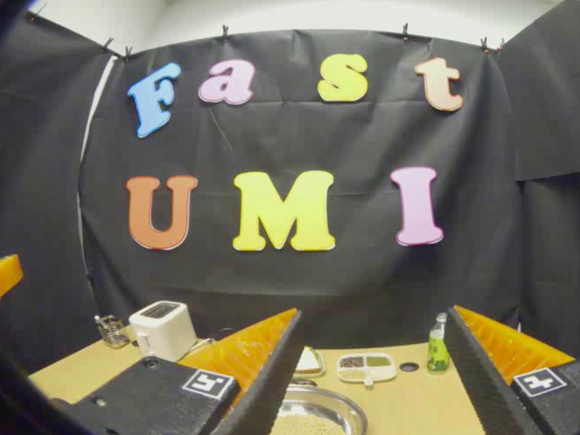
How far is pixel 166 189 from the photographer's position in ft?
3.34

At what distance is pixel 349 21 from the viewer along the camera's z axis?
42.19 inches

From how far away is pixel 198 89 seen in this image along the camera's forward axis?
3.438ft

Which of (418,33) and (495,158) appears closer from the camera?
(495,158)

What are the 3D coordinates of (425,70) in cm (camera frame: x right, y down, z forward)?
(52.9, -71.4, 93.9)

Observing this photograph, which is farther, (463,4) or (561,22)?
(463,4)

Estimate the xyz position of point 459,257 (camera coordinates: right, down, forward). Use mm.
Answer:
(600, 175, 876)

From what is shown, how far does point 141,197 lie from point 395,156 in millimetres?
989

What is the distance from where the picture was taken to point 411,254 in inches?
36.04

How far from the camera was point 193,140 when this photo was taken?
1040mm

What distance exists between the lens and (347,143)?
99.7 cm

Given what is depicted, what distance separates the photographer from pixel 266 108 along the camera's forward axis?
1054 millimetres

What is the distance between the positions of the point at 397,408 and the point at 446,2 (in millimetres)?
2062

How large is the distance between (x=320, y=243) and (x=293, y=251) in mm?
103

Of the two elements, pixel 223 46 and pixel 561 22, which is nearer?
pixel 561 22

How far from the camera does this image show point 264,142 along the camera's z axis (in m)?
1.04

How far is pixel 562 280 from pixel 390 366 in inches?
24.92

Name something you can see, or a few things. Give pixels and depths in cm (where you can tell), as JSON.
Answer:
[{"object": "small white sectioned dish", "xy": [368, 367], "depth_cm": 66.2}, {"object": "shallow round steel pot", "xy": [308, 427]}]
